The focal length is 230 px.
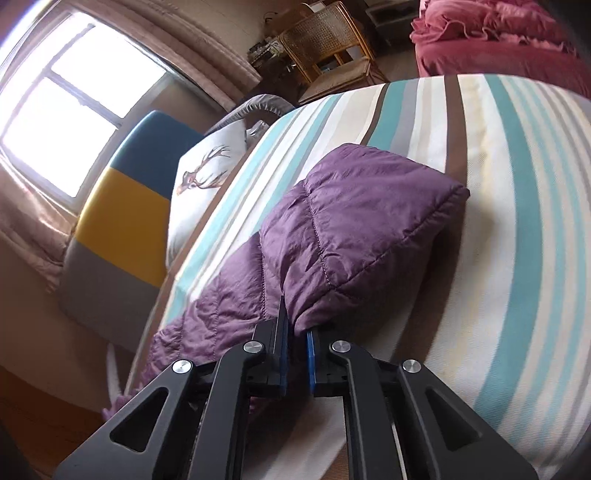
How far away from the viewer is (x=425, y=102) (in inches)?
6.10

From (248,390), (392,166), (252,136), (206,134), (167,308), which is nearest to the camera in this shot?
(248,390)

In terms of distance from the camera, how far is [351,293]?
0.09 meters

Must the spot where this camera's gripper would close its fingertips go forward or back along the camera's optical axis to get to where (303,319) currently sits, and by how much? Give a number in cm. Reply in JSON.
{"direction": "back", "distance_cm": 3.9}

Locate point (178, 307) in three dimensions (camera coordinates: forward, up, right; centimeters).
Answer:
(26.6, -7.8, -15.3)

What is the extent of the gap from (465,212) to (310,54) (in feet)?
4.05

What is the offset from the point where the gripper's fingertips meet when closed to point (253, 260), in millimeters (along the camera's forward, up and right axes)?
(14, 29, -27)

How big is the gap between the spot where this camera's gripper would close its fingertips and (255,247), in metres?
0.05

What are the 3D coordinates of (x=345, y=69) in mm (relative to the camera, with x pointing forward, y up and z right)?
(805, 826, 234)

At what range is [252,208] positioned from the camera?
10.06 inches

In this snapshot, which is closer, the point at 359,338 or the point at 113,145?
the point at 359,338

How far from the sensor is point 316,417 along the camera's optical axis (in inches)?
3.99

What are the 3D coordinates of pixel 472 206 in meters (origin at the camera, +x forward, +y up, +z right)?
(0.098, 0.023, 0.100)

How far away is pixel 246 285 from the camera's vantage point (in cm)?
13.5

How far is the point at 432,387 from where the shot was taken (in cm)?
5.2

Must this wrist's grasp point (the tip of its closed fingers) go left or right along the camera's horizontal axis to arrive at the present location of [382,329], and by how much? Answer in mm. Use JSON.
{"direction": "right", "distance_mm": 43}

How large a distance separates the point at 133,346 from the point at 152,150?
941mm

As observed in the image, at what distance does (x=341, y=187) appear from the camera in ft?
0.38

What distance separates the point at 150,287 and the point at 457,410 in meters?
1.10

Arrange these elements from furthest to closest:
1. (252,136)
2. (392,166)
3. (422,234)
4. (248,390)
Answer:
(252,136)
(392,166)
(422,234)
(248,390)

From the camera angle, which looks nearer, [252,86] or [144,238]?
[144,238]

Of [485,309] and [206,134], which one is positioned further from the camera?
[206,134]

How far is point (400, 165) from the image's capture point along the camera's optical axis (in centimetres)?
10.3

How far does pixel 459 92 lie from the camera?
0.433 feet

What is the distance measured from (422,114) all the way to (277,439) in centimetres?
27.0

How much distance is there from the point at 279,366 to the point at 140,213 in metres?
1.05

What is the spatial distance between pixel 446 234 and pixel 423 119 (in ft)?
0.38
